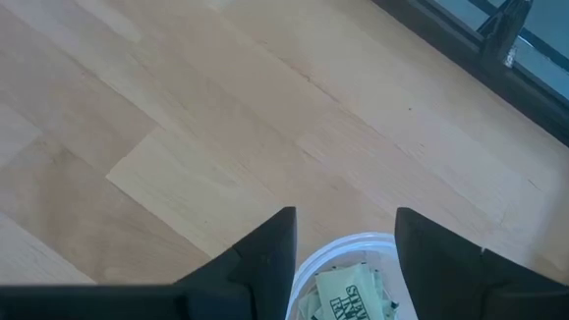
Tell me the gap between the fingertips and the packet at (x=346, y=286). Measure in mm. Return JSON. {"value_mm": 91}
